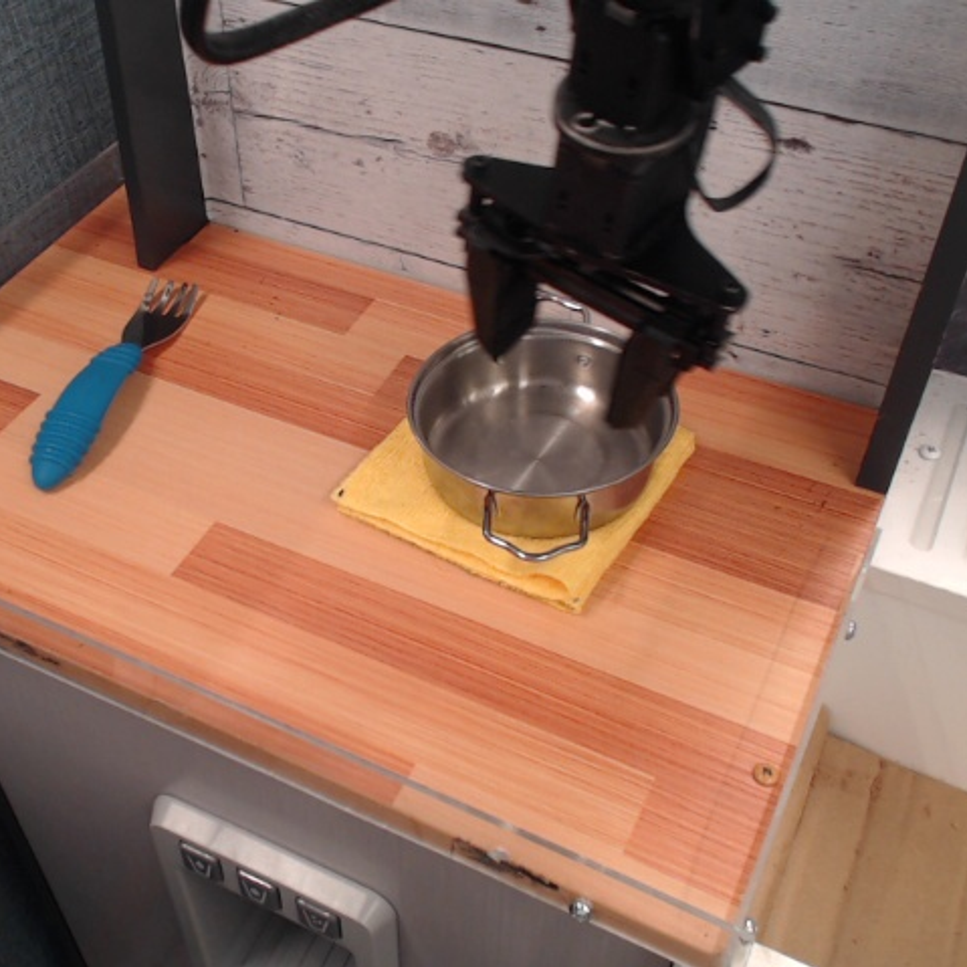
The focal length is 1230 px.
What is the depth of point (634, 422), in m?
0.410
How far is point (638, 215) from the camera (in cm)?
36.3
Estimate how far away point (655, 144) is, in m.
0.335
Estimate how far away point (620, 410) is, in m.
0.409
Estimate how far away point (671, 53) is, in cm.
31.9
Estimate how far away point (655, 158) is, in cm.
34.9
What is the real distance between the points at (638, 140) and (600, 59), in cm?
2.4
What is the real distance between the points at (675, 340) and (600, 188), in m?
0.052
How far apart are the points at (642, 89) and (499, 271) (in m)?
0.091
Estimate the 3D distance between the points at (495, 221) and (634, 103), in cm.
8.0
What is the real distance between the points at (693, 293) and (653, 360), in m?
0.027
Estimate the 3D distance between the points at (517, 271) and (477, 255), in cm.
1.9
